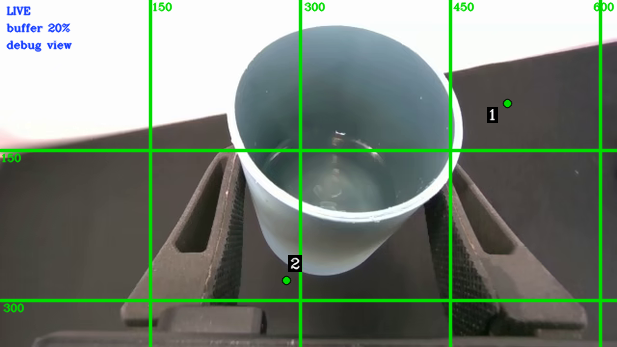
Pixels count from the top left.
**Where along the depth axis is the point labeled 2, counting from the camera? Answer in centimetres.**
27.3

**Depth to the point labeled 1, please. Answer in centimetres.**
37.3

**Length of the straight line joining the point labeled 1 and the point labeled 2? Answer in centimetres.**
33.2

